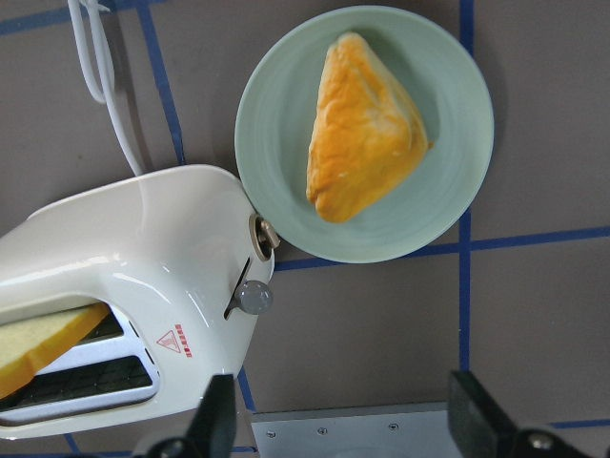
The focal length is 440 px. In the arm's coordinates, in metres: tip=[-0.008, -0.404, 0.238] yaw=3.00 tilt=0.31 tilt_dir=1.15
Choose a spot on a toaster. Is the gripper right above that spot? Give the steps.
Toaster: at (170, 245)
Spot straight below the gripper: (344, 204)
Offset right in the picture ≈ -0.103 m
Offset up in the picture ≈ 0.008 m, after correcting for the viewing angle (in raw pixels, the point is below the landing spot)
Picture right, in the arm's axes = (cos(yaw), sin(yaw)) = (cos(3.00), sin(3.00)) = (-0.990, 0.141)
Picture up, in the arm's axes = (-sin(yaw), cos(yaw)) = (-0.141, -0.990)
Move = offset right × picture right + offset up × picture up = -0.103 × (-0.990, 0.141) + 0.008 × (-0.141, -0.990) = (0.101, -0.022) m
Goal = tip + move = (-0.008, -0.404) + (0.101, -0.022) = (0.093, -0.426) m
Distance to move = √(0.101² + (-0.022)²) = 0.103 m
Lined up (within 0.02 m)? 0.103 ≥ 0.02, so no
